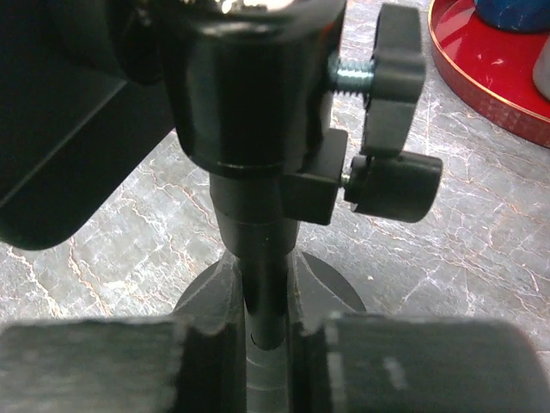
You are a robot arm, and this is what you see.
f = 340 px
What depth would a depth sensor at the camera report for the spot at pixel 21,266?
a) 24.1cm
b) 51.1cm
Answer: a
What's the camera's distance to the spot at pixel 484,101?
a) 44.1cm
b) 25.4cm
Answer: b
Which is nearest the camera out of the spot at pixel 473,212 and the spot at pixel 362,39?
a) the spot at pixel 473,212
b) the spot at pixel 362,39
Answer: a
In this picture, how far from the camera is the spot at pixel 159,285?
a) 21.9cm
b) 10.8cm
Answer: a
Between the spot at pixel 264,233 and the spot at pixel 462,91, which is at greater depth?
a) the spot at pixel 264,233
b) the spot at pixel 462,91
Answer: b
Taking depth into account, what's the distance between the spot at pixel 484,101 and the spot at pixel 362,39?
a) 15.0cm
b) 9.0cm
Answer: a
